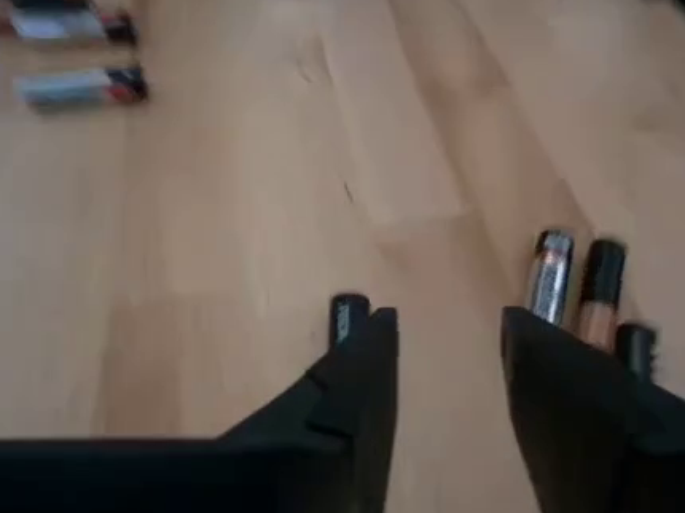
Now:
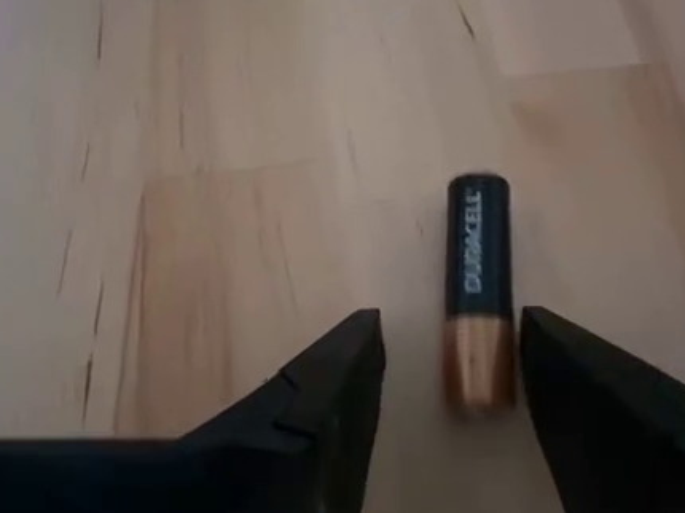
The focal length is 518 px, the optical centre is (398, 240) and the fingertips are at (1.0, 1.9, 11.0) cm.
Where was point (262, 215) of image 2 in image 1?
[200, 329]
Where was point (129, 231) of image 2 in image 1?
[101, 344]
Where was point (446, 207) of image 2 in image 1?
[328, 316]
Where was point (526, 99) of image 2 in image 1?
[388, 240]
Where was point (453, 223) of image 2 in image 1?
[331, 326]
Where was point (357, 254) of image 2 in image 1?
[268, 351]
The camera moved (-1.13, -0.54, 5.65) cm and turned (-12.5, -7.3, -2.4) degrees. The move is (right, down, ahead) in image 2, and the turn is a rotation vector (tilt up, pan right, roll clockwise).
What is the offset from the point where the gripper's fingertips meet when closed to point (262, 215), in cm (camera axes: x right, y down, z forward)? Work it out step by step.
Match in image 1: (200, 329)
Lens distortion: small
Without the rotation = (200, 329) rotated by (12.5, 7.3, 2.4) degrees = (273, 207)
Shift in x = 273 - 262 = 11 px
Pixels from centre = 273 - 398 = -125 px
Depth = (focal length * move right - pixels from centre * move ahead) / shift = (518 * (-1.13) - (-125) * 5.65) / 11 = (-585.34 - (-706.25)) / 11 = 120.91 / 11 = 11.0 cm
Right of the camera = (x - centre x) * depth / focal length = (262 - 398) * 11.0 / 518 = -2.9 cm
Down from the camera = (y - centre y) * depth / focal length = (215 - 240) * 11.0 / 518 = -0.5 cm
Offset = (right, down, depth) - fingertips = (-2.9, -0.5, 11.0) - (1.0, 1.9, 11.0) = (-3.9, -2.4, 0.0) cm
Would closing now pinch that exact spot? no
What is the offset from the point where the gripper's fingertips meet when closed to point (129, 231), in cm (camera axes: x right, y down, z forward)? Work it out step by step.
Match in image 1: (101, 344)
Lens distortion: small
Without the rotation = (101, 344) rotated by (12.5, 7.3, 2.4) degrees = (186, 217)
Shift in x = 186 - 129 = 57 px
Pixels from centre = 186 - 398 = -212 px
Depth = (focal length * move right - pixels from centre * move ahead) / shift = (518 * (-1.13) - (-212) * 5.65) / 57 = (-585.34 - (-1197.8)) / 57 = 612.46 / 57 = 10.7 cm
Right of the camera = (x - centre x) * depth / focal length = (129 - 398) * 10.7 / 518 = -5.6 cm
Down from the camera = (y - centre y) * depth / focal length = (231 - 240) * 10.7 / 518 = -0.2 cm
Offset = (right, down, depth) - fingertips = (-5.6, -0.2, 10.7) - (1.0, 1.9, 11.0) = (-6.6, -2.1, -0.3) cm
Would closing now pinch that exact spot? no
